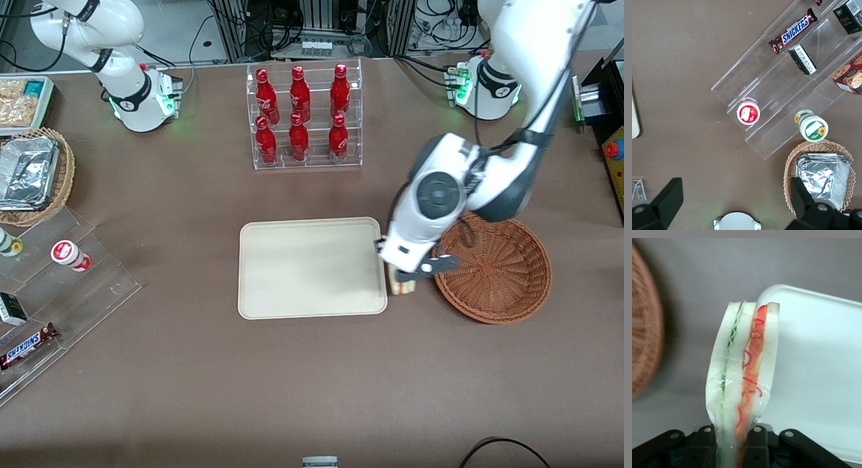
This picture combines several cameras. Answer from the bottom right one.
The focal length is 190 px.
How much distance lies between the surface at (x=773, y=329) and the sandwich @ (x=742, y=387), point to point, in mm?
Roughly 58 mm in a straight line.
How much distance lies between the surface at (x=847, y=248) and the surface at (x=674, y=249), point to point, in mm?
Roughly 238 mm in a straight line.
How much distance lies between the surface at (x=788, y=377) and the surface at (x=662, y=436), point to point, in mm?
Roughly 226 mm in a straight line.
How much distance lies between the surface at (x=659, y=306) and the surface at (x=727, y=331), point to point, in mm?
Roughly 122 mm in a straight line.
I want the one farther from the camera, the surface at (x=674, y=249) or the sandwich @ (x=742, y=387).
I think the surface at (x=674, y=249).
